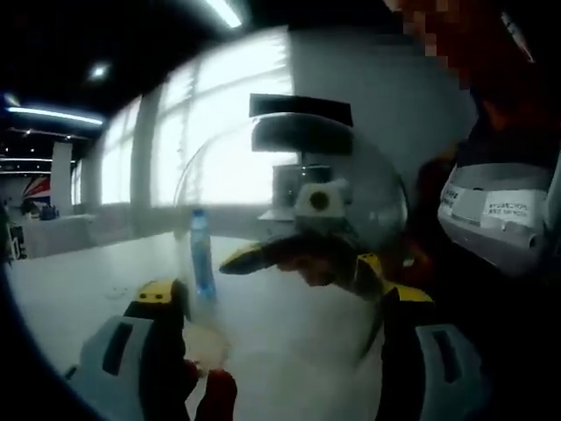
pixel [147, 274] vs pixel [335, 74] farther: pixel [335, 74]
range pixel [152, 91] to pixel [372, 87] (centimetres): 294
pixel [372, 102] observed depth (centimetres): 110
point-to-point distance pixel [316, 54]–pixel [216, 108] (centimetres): 106
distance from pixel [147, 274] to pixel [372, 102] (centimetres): 160
